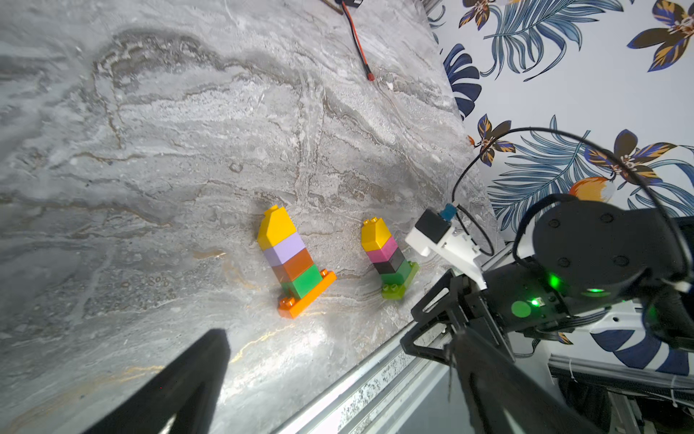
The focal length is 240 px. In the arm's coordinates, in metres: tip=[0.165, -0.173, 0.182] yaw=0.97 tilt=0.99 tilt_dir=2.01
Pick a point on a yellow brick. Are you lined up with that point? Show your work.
Yellow brick: at (278, 226)
Spot straight below the gripper: (227, 315)
Gap right in the image ≈ 0.032 m
Gap up in the image ≈ 0.080 m
Image right, in the arm's axes = (cos(yaw), sin(yaw)) = (cos(0.97), sin(0.97)) = (0.565, 0.825)
Image up, in the arm's axes = (-sin(yaw), cos(yaw)) = (-0.825, 0.565)
Move = gap right * image right + gap up * image up = 0.032 * (0.565, 0.825) + 0.080 * (-0.825, 0.565) = (-0.048, 0.072) m
New position = tip + move = (0.165, -0.173) + (-0.048, 0.072) = (0.117, -0.101) m
Length of the move = sqrt((-0.048)^2 + 0.072^2) = 0.087 m
Lined up (within 0.02 m)? 0.087 >= 0.02, so no
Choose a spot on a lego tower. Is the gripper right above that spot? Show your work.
Lego tower: at (304, 282)
Spot straight below the gripper: (227, 315)
Gap right in the image ≈ 0.065 m
Gap up in the image ≈ 0.029 m
Image right, in the arm's axes = (cos(yaw), sin(yaw)) = (cos(0.97), sin(0.97)) = (0.565, 0.825)
Image up, in the arm's axes = (-sin(yaw), cos(yaw)) = (-0.825, 0.565)
Move = gap right * image right + gap up * image up = 0.065 * (0.565, 0.825) + 0.029 * (-0.825, 0.565) = (0.013, 0.070) m
New position = tip + move = (0.165, -0.173) + (0.013, 0.070) = (0.178, -0.103) m
Length of the move = sqrt(0.013^2 + 0.070^2) = 0.071 m
Lined up (within 0.02 m)? 0.071 >= 0.02, so no
